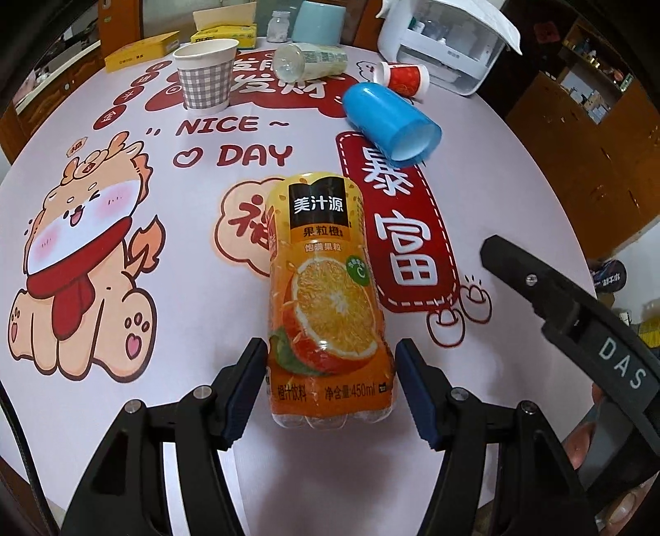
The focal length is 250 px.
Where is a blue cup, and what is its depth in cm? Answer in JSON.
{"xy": [402, 132], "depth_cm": 19.8}
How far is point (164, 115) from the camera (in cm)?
21.3
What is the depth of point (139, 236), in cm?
15.5
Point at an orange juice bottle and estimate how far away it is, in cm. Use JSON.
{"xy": [331, 363], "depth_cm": 9.6}
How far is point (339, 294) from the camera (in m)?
0.109
